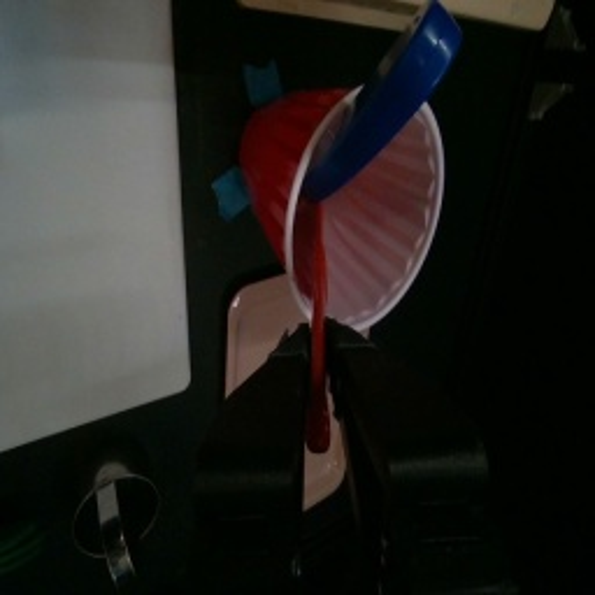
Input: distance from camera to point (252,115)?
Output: 248 mm
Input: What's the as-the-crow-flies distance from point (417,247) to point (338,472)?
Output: 287 mm
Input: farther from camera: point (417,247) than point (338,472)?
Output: no
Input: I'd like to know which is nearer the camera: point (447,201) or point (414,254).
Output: point (414,254)
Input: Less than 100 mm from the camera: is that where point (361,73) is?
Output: no
